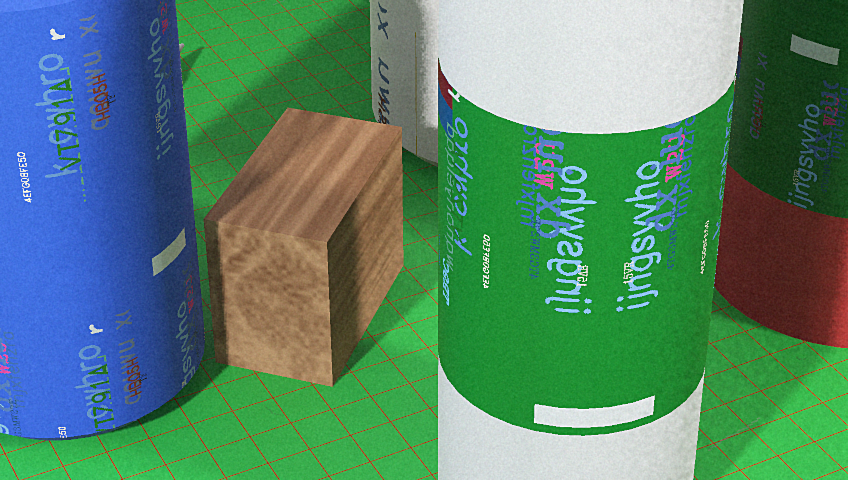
How far back from the lens is the block at (x=306, y=245) (centimetres)? A rough figure will do. Digits only. 45
Report the depth value at point (x=12, y=201). Use centimetres. A rough figure will do. Digits only. 41
closest to cam between point (x=344, y=415) and point (x=661, y=413)? point (x=661, y=413)
What is the distance between the camera and point (x=380, y=314) (centimetres)? A rough figure will do. Digits only. 50
Report the depth value at point (x=681, y=165). Use centimetres. A rough figure will do. Digits only. 37
Compute the norm of the vector from the block at (x=306, y=245) to point (x=12, y=201). Use centimetres. A rough figure will do. Digits only. 7
From this vantage point, how far off is point (x=419, y=430) (centimetres)? A rough figure will do. Digits only. 46
I'd like to know the distance between point (x=380, y=314) and point (x=419, y=430). Use centimetres. A rough figure will do. Digits only. 5
